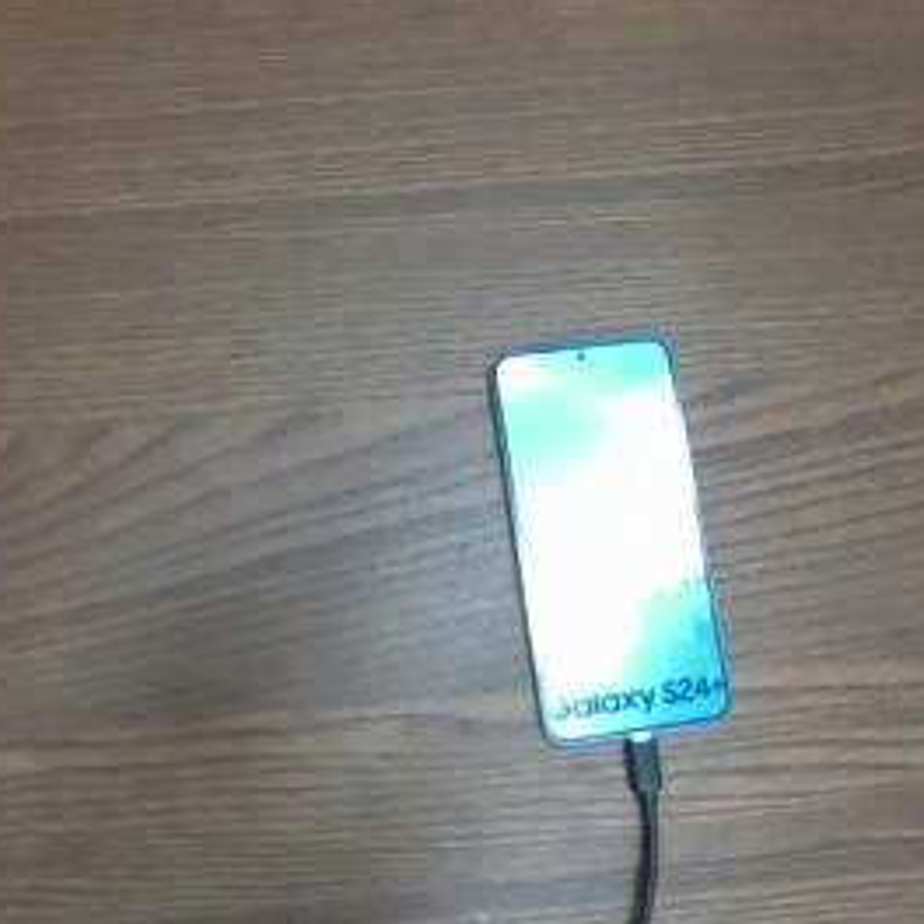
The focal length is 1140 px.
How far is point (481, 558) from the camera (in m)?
0.459
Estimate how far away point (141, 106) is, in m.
0.479
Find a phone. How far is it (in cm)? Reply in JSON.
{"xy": [600, 470], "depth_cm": 46.1}
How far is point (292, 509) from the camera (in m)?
0.456
